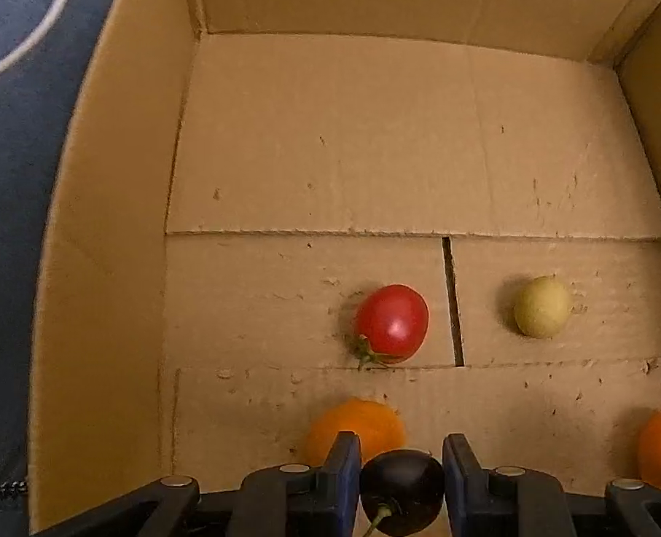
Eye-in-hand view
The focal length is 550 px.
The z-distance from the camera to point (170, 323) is 236 millimeters.
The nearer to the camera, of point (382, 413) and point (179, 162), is point (382, 413).
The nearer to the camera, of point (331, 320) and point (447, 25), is point (331, 320).
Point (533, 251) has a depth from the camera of 259 millimeters.
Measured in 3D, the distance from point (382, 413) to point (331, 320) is 55 millimeters.
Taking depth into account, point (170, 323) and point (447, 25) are 224 millimeters apart.
